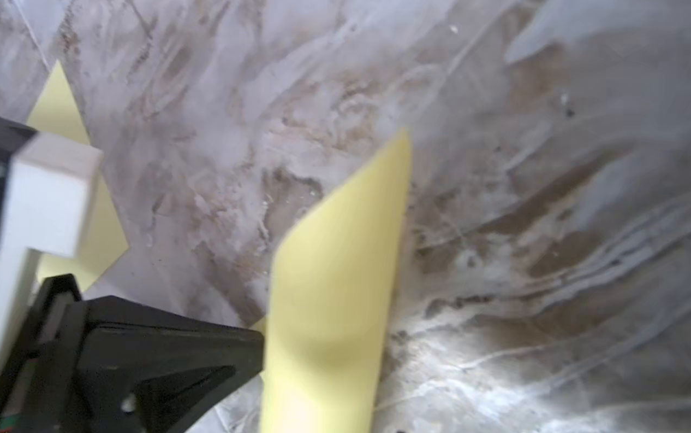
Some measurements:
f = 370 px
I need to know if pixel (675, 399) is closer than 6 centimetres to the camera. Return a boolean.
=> False
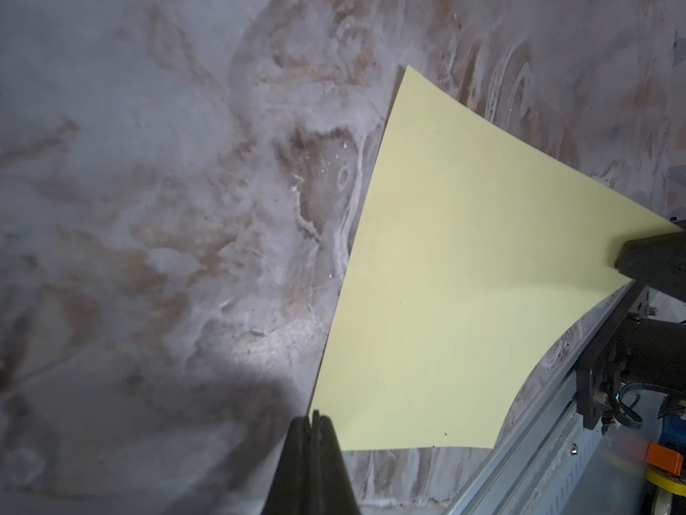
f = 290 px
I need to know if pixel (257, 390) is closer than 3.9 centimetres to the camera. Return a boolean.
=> False
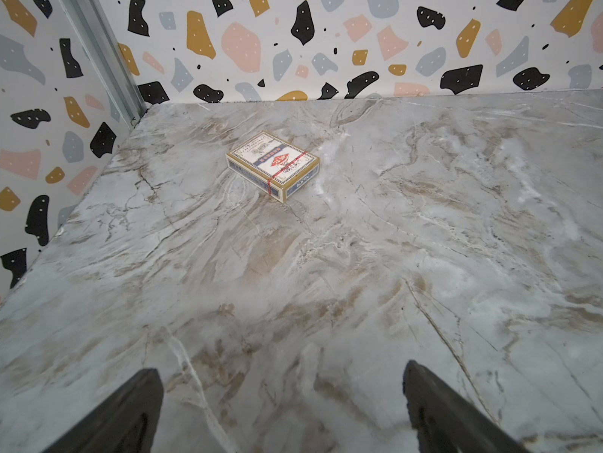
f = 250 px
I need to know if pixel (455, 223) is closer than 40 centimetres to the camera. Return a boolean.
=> True
